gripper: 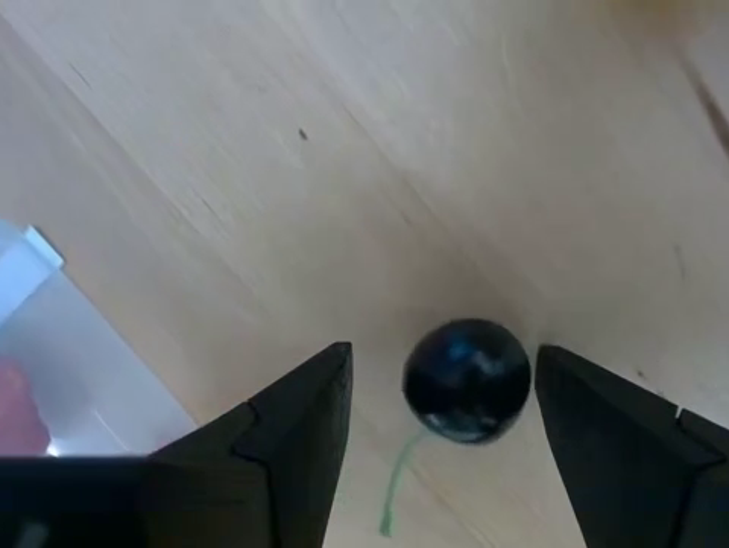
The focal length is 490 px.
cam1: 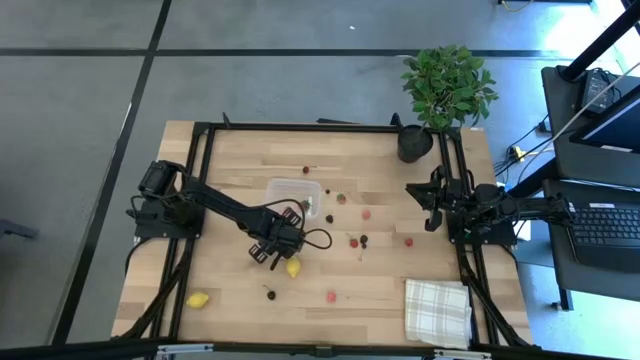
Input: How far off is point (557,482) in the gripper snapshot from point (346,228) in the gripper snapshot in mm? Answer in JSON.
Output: {"value_mm": 74}
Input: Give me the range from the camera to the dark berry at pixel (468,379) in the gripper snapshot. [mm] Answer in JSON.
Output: {"value_mm": 87}
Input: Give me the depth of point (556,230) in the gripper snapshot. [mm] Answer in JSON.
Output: {"value_mm": 91}
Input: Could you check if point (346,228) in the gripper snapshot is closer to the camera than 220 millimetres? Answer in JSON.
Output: {"value": true}
